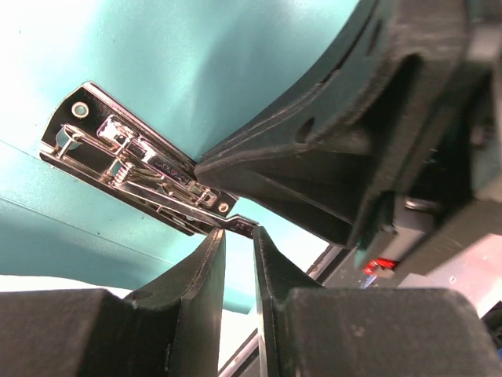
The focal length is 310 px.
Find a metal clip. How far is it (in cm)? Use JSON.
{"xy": [95, 140], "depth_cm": 13.7}
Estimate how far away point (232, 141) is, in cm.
13.6
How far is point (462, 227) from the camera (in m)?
0.076
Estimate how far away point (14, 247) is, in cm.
14.5
